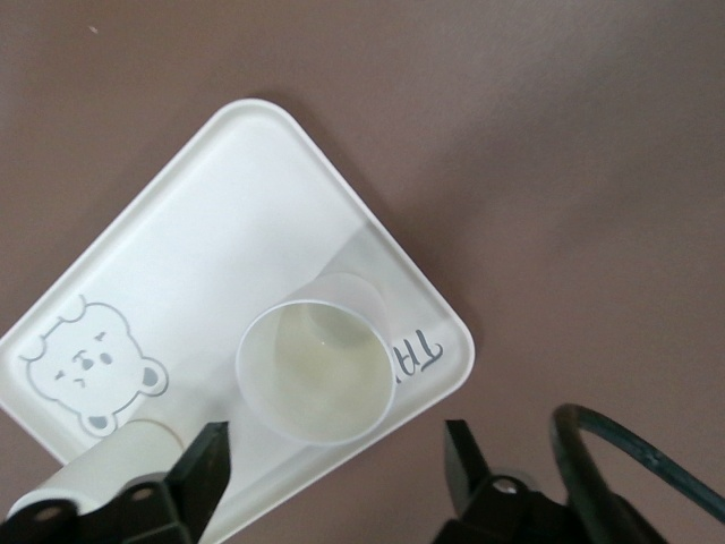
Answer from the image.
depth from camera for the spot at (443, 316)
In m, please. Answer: Approximately 0.277 m.
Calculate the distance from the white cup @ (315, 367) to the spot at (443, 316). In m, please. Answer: My estimate is 0.088 m.
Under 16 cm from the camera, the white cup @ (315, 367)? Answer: No
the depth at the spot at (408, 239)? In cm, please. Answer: About 27.1 cm from the camera.
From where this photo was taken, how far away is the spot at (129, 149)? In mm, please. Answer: The spot at (129, 149) sits about 274 mm away.
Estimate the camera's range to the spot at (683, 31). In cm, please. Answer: Somewhere near 22.5 cm.
